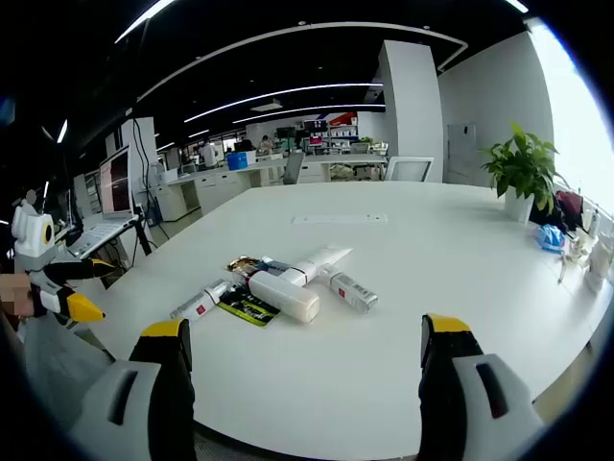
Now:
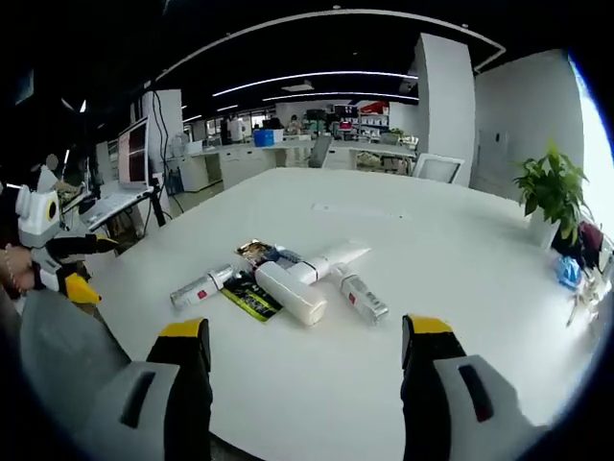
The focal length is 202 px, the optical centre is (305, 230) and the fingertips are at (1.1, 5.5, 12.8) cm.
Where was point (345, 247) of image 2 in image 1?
[329, 250]
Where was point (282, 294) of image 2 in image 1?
[277, 298]
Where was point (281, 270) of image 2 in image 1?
[273, 277]
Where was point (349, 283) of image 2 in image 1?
[337, 280]
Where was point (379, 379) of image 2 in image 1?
[376, 364]
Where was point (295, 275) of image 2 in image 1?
[286, 279]
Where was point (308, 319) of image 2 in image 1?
[305, 316]
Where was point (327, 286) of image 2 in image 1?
[317, 287]
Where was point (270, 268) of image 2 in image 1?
[262, 276]
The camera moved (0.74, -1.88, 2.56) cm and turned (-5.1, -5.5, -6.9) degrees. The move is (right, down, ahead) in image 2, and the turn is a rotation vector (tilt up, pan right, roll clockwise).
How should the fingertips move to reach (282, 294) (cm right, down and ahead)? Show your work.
In image 1: (277, 298)
Lens distortion: too large to triangulate
Estimated depth ≈ 27.1 cm
Right of the camera ≈ -3.1 cm
Down from the camera ≈ 8.9 cm
From the fingertips = (right, down, depth) - fingertips = (-3.1, 8.9, 27.1) - (1.1, 5.5, 12.8) = (-4.2, 3.4, 14.3) cm
Between the fingers? no
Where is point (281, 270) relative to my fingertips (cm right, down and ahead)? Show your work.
In image 1: (273, 277)
Lens distortion: small
With the camera's turn undone = (273, 277) rotated by (5.1, 5.5, 6.9) degrees = (289, 255)
Parallax in y = 255 - 270 = -15 px
Pixels from centre = 255 - 230 = 25 px
Depth = (focal length · move down - pixels from centre · move ahead) / parallax = (202 · (-1.88) - 25 · 2.56) / (-15) = (-379.76 - 64) / (-15) = -443.76 / (-15) = 29.6 cm
Right of the camera = (x - centre x) · depth / focal length = (281 - 305) · 29.6 / 202 = -3.5 cm
Down from the camera = (y - centre y) · depth / focal length = (270 - 230) · 29.6 / 202 = 5.9 cm
From the fingertips = (right, down, depth) - fingertips = (-3.5, 5.9, 29.6) - (1.1, 5.5, 12.8) = (-4.6, 0.4, 16.8) cm
Between the fingers? no
